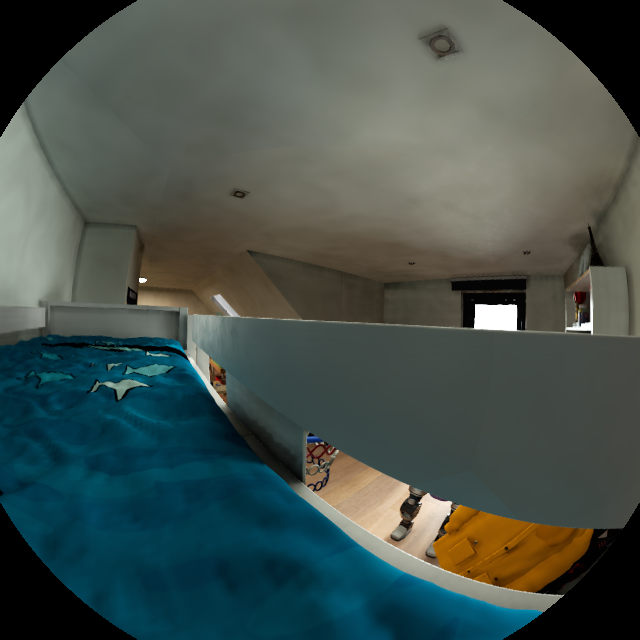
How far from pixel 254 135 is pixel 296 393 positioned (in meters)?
0.982

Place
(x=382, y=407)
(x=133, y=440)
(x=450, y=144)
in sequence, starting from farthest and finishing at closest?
1. (x=450, y=144)
2. (x=133, y=440)
3. (x=382, y=407)

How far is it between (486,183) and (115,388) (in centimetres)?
157.7

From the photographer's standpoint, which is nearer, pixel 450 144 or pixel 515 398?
pixel 515 398

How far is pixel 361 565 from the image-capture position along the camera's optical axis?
0.263 feet

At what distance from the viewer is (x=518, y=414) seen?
2.82 inches

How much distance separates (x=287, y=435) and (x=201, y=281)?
16.713 ft

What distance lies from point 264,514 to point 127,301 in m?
2.174

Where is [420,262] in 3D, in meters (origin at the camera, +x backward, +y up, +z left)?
(-2.442, 0.697, -1.218)

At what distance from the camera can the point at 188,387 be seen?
37.9cm

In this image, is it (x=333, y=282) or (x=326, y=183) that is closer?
(x=326, y=183)

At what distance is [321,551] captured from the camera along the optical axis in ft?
0.292

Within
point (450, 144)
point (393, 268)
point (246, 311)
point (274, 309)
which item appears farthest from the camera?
point (246, 311)

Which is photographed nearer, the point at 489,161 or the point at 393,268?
the point at 489,161

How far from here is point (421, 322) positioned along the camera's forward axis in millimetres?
3445

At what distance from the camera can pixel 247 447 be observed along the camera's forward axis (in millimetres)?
259

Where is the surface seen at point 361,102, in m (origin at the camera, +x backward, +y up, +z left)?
(-0.489, 0.744, -0.142)

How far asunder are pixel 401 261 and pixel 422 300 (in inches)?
49.23

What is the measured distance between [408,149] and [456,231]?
3.327ft

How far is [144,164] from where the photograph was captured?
673 millimetres

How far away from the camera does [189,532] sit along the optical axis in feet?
0.261

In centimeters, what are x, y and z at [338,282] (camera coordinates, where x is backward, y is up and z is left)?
(-325.5, 55.7, -27.5)

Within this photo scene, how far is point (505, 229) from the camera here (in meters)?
1.169
